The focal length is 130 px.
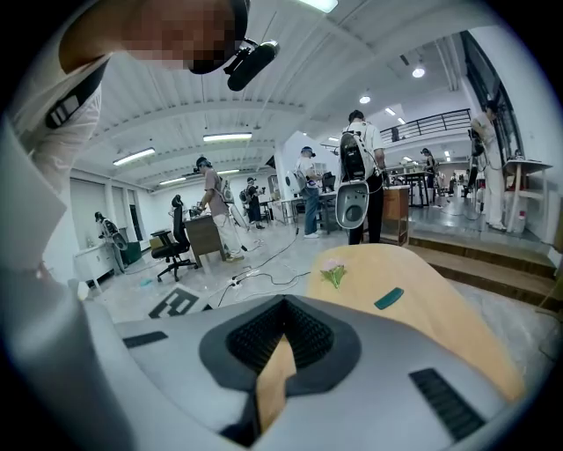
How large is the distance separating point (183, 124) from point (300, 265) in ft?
12.004

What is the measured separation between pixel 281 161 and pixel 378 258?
164.67 inches

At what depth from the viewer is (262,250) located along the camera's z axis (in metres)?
2.221

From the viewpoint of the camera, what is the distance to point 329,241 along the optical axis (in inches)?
83.59

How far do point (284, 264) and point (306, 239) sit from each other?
968mm

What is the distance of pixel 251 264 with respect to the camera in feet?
5.776

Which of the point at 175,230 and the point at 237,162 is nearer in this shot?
the point at 175,230

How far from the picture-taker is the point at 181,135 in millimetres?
2387

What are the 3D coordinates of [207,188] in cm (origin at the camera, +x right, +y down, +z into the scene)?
(-101.8, -52.7, 157.6)

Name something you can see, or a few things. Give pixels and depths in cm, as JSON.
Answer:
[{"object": "small flower sprig", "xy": [332, 273], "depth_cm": 45.4}]

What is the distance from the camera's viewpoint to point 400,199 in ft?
3.974

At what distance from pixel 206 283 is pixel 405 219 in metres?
2.633

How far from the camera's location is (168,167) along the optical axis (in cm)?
381.5

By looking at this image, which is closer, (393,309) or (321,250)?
(393,309)

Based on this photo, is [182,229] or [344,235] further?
[344,235]

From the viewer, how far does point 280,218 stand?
433.4 centimetres

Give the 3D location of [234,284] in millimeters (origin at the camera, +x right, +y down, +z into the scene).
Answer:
(-515, 572, 1272)

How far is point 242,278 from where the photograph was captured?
1.428 meters
